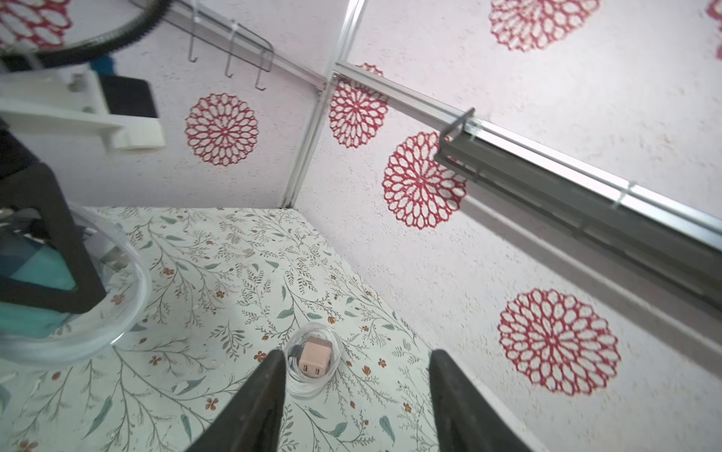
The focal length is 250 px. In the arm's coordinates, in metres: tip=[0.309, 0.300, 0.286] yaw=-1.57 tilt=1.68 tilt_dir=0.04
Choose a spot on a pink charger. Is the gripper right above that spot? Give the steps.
Pink charger: pixel (314, 358)
Where the gripper would land: below the image
Gap right in the image ~ 0.021 m
Gap up in the image ~ 0.214 m
Image right, in the arm's axes = (cos(yaw), sin(yaw)) = (cos(-1.57), sin(-1.57)) = (0.001, -1.000)
Image up, in the arm's axes = (-sin(yaw), cos(yaw)) = (1.000, 0.001)
Move = gap right * image right + gap up * image up = 0.021 * (0.001, -1.000) + 0.214 * (1.000, 0.001) = (0.214, -0.021) m
New position = tip + move = (0.309, 0.300) + (0.214, -0.021) = (0.523, 0.279) m
Distance to move = sqrt(0.214**2 + (-0.021)**2) = 0.215 m
Lined up (within 0.02 m)? 0.215 >= 0.02, so no
